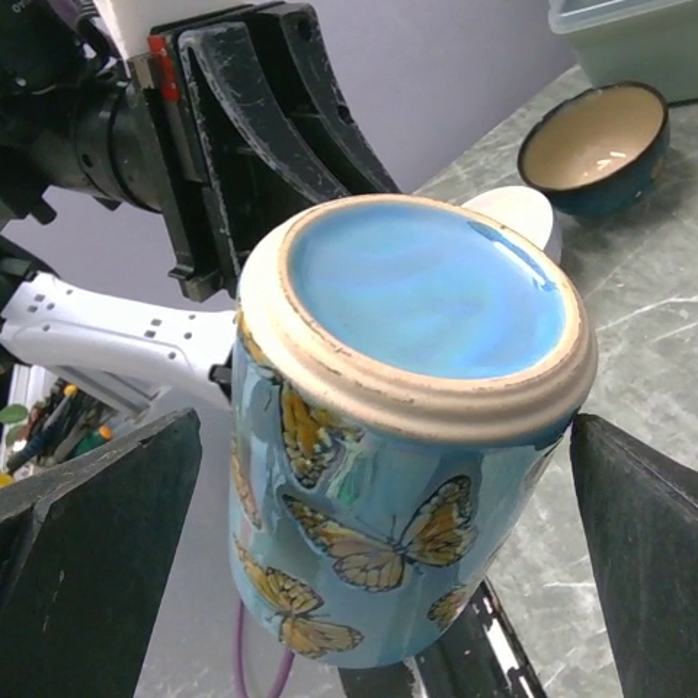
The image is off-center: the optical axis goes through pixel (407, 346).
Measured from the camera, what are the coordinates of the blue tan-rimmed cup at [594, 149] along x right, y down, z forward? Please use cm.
(16.3, -17.2, 54.8)

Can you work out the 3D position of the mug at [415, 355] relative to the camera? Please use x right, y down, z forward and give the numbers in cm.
(0.2, 0.2, 12.3)

